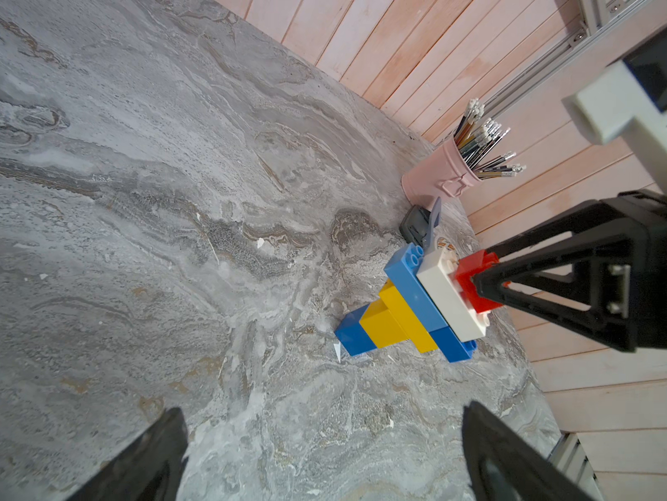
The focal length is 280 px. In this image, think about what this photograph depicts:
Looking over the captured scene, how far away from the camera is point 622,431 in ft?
1.810

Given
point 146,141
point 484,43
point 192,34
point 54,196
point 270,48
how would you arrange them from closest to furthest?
point 54,196
point 146,141
point 192,34
point 270,48
point 484,43

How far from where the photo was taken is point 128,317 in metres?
0.185

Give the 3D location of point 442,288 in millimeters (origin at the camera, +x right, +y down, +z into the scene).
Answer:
(79, 26, 206)

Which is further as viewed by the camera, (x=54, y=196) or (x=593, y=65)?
(x=593, y=65)

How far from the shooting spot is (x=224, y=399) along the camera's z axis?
0.202 metres

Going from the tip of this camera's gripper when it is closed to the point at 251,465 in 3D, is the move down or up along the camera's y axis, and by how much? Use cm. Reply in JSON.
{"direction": "down", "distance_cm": 9.1}

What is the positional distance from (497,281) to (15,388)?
0.281 metres

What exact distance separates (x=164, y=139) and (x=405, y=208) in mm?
387

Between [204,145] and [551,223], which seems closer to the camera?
[551,223]

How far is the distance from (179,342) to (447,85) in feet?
2.350

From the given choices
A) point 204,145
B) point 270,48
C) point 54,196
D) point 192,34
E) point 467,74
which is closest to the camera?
point 54,196

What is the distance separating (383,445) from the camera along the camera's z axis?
27.4 centimetres

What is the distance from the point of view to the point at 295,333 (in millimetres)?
263

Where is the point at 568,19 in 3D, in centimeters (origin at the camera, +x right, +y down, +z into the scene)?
(48.7, -44.7, 60.7)

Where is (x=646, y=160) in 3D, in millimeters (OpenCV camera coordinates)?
(161, -43, 150)

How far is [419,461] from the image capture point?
11.62 inches

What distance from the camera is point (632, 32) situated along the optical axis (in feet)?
1.881

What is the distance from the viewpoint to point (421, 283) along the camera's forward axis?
213 millimetres

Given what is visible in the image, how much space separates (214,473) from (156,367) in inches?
2.99

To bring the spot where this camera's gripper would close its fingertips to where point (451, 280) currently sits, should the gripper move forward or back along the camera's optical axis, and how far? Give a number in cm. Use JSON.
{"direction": "forward", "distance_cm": 10.9}

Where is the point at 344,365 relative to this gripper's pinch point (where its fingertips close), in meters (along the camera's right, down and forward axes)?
(0.014, 0.058, 0.190)

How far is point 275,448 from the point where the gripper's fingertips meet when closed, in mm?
152

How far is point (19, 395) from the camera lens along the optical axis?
0.141 m

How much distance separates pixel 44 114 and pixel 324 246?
0.262m

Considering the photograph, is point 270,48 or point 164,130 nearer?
point 164,130

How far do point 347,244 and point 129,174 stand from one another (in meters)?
0.238
